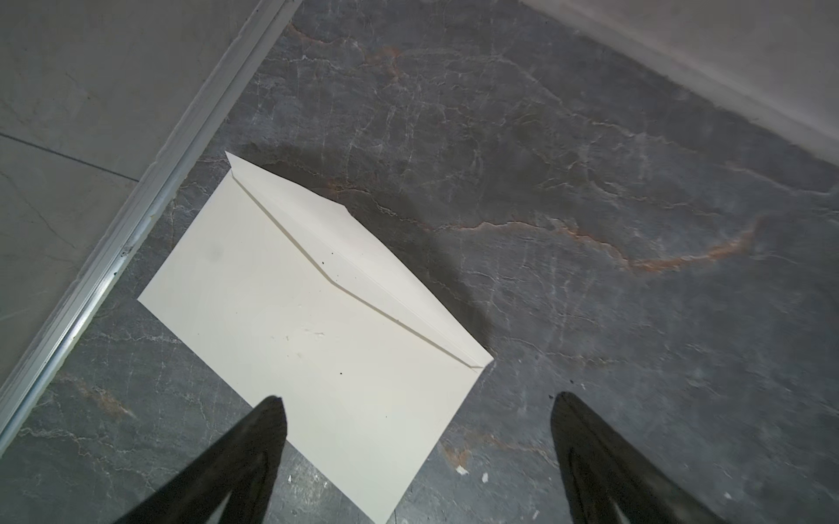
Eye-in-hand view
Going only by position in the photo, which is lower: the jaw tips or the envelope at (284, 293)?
the jaw tips
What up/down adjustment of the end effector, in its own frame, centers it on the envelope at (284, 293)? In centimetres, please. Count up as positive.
-2.8
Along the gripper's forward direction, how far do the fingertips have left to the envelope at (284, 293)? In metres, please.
0.105
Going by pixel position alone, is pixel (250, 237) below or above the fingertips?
above
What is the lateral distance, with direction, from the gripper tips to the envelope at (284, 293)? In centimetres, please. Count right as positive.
-9.0
